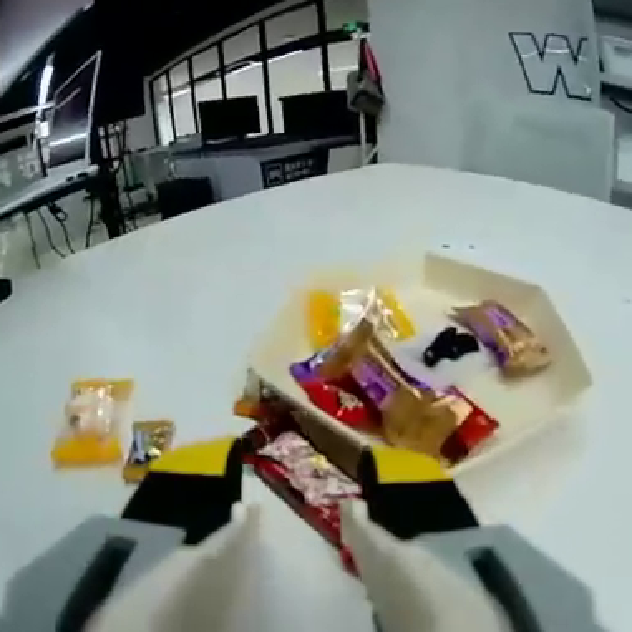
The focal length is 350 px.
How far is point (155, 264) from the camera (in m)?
0.424
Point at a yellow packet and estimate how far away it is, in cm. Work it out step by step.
Position in the image: (334, 314)
Edge pixels: (305, 321), (404, 309)
Size in pixels = √((404 - 305)² + (321 - 309)²) = 100 px
Actual size ≈ 7.3 cm
Distance = focal length × actual size / size in pixels = 350 × 7.3 / 100 = 25.6 cm
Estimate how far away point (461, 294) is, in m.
0.268
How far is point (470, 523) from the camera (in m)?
0.061
